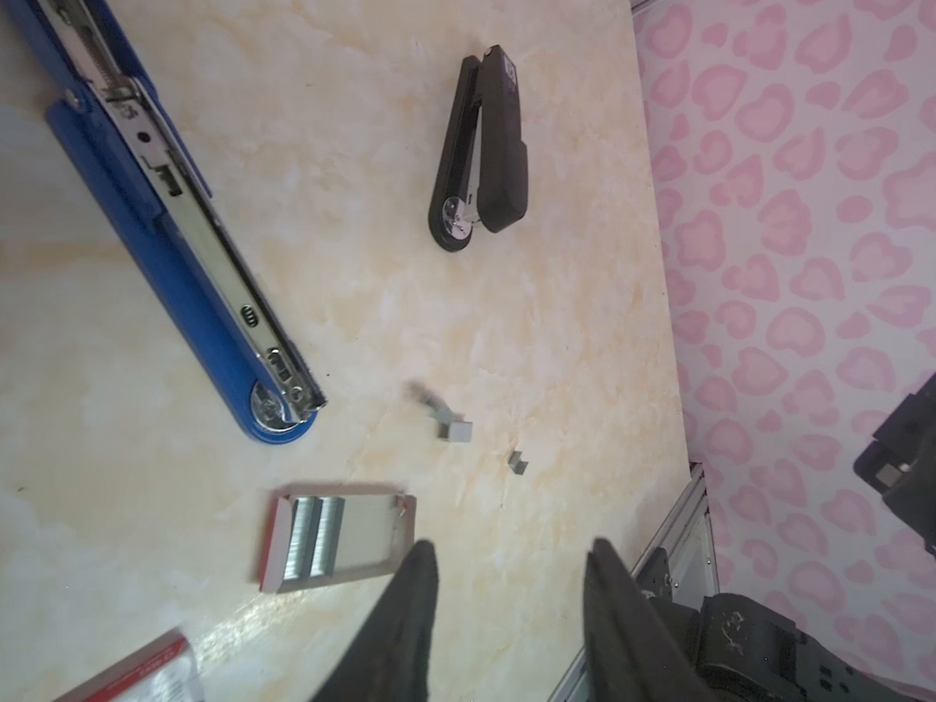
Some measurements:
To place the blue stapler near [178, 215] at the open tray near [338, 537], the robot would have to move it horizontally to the right in the image.
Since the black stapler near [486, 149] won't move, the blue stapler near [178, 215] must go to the right in the image to meet it.
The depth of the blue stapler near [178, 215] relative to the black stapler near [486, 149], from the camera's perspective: closer.
